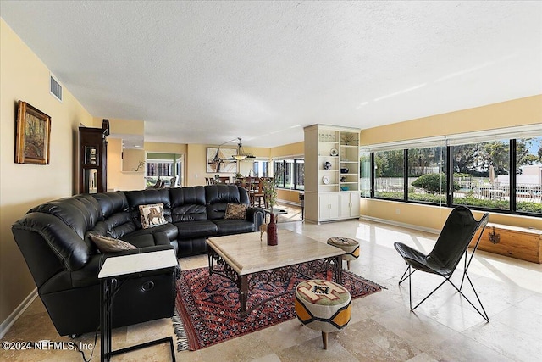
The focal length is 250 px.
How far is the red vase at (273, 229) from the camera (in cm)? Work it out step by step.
Edges: (271, 213), (272, 246)
Real size ≈ 36.0 cm
Size in pixels = sqrt((272 - 271)^2 + (246 - 213)^2) = 33 px
Depth = focal length * real size / size in pixels = 250 * 36.0 / 33 = 272.7 cm
